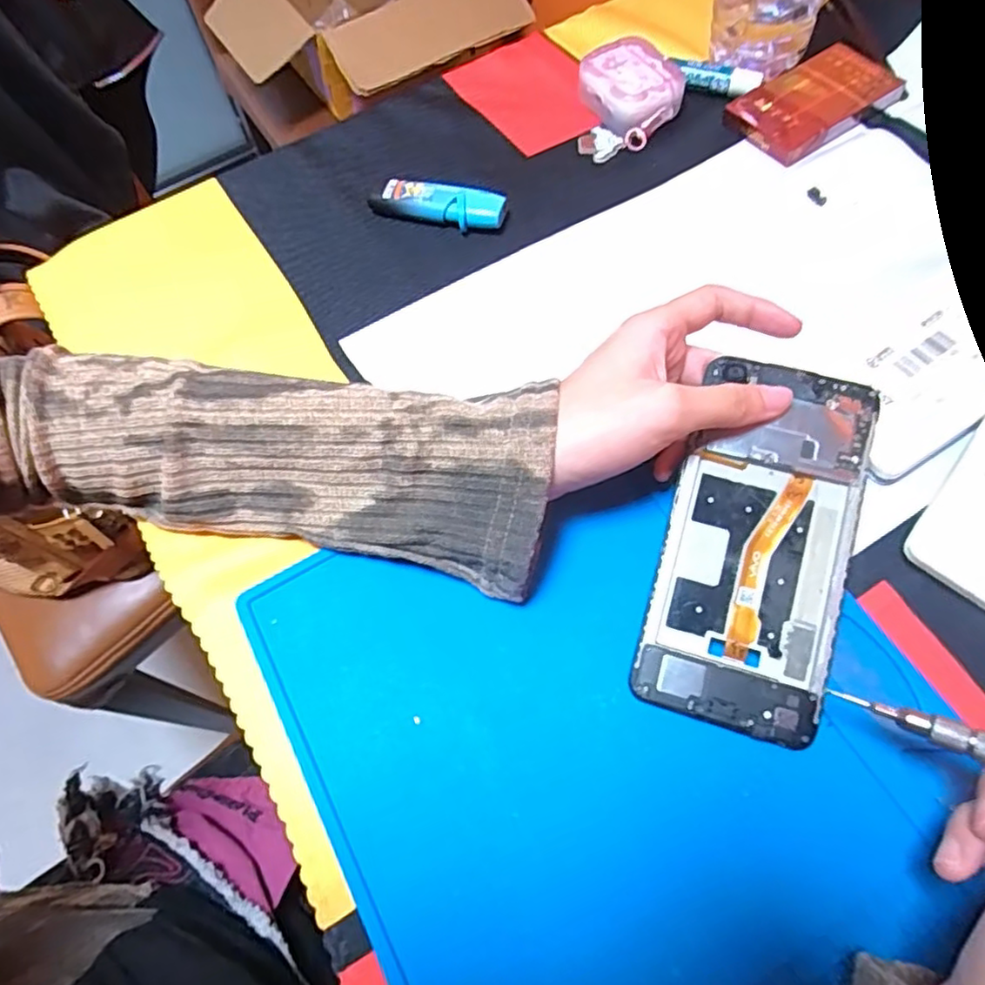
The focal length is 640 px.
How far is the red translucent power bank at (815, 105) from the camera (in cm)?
40.1
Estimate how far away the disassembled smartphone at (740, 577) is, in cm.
26.0
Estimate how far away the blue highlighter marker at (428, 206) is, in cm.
38.3
